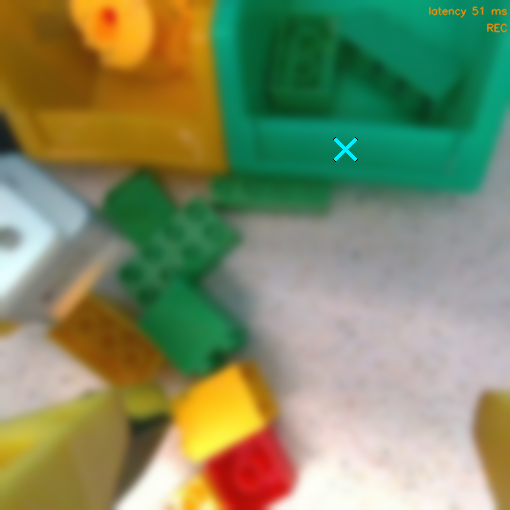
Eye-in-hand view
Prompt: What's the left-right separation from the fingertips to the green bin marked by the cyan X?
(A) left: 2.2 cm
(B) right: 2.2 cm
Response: B

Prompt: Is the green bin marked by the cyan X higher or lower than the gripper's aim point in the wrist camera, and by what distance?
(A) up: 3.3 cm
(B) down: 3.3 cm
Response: A

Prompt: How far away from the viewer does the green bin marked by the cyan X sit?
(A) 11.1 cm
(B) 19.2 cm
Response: B

